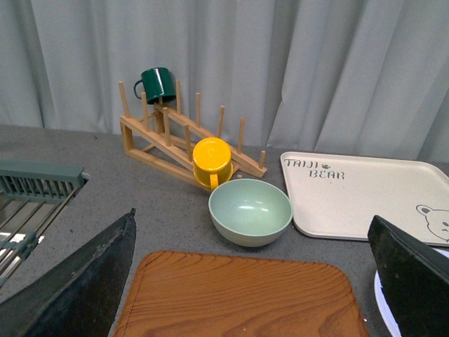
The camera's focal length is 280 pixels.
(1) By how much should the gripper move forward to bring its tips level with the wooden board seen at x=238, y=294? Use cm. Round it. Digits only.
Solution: 16
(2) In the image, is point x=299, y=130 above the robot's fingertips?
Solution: yes
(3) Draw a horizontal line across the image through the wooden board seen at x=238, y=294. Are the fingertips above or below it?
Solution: above
